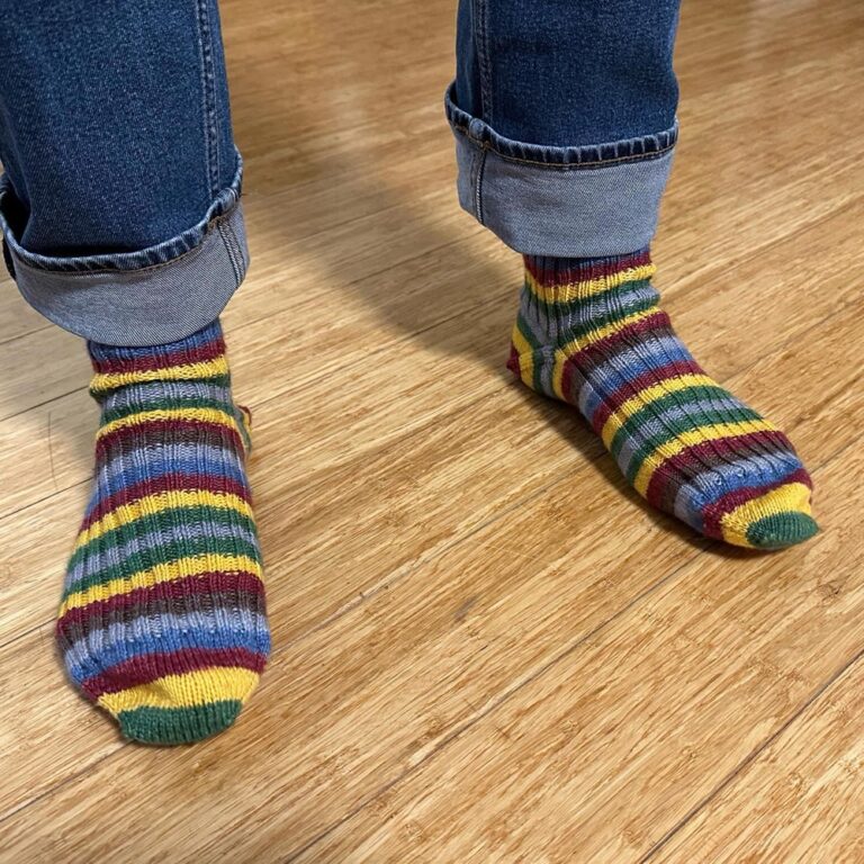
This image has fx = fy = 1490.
the depth at the knitted sock near column 165, row 547? In mm, please. Reply in plain English.
I'd say 857 mm.
Does the knitted sock near column 165, row 547 measure wider than 50 mm across?
yes
Find the distance between the rolled denim cuff near column 561, row 188 and the camera. In mm, please. Reply in plain English.
Estimated at 919 mm.
